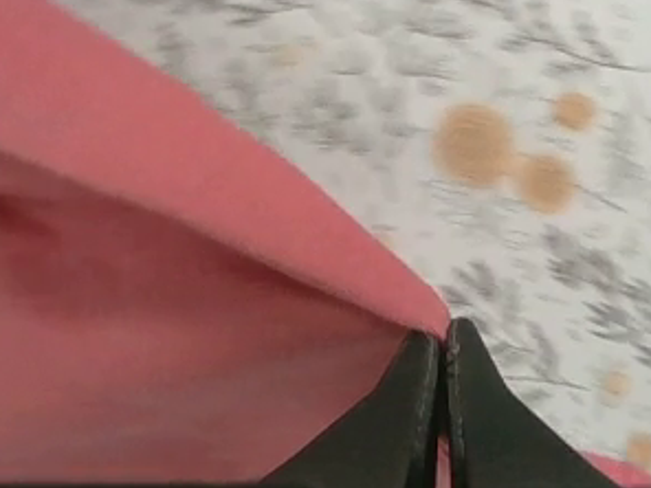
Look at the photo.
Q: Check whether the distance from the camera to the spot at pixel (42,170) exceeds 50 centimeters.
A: No
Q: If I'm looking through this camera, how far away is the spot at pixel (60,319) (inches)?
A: ~11.0 inches
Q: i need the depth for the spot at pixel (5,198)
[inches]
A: ~10.6 inches
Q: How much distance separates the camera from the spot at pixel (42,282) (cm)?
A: ~27.6 centimeters
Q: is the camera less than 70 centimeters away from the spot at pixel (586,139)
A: Yes
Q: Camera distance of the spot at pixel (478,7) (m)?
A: ~0.399 meters
